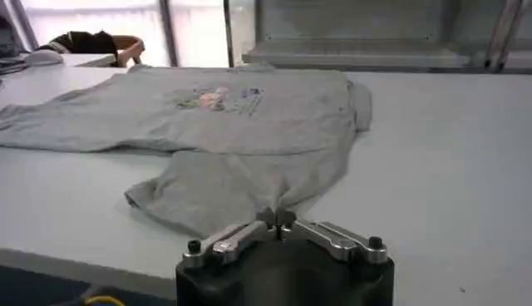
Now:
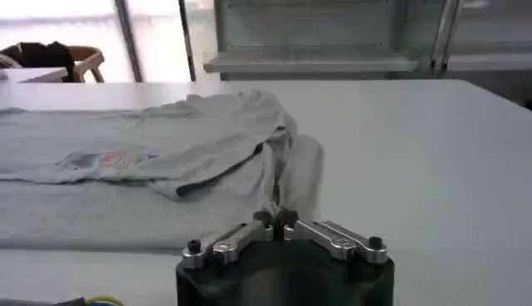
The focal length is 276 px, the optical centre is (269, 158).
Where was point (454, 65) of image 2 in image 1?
[513, 62]
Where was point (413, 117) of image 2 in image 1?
[480, 114]
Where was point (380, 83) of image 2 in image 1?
[435, 77]
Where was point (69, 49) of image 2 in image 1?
[113, 38]
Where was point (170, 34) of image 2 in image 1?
[209, 24]
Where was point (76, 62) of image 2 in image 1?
[119, 51]
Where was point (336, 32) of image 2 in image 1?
[379, 24]
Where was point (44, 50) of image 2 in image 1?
[91, 39]
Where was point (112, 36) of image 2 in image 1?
[153, 25]
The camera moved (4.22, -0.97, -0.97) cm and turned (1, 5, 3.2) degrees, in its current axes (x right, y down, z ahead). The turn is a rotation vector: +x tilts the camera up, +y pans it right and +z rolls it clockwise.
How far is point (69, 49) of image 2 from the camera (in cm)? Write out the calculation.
Match in image 1: (113, 38)
Lens distortion: small
Without the rotation = (113, 38) rotated by (-1, -5, -3.2) degrees = (74, 47)
Parallax in x = 74 - 69 = 5 px, too small to triangulate
Estimated depth ≈ 175.3 cm
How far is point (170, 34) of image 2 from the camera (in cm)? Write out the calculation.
Match in image 1: (209, 24)
Lens distortion: small
Without the rotation = (209, 24) rotated by (-1, -5, -3.2) degrees = (176, 31)
Parallax in x = 176 - 170 = 6 px, too small to triangulate
Estimated depth ≈ 176.0 cm
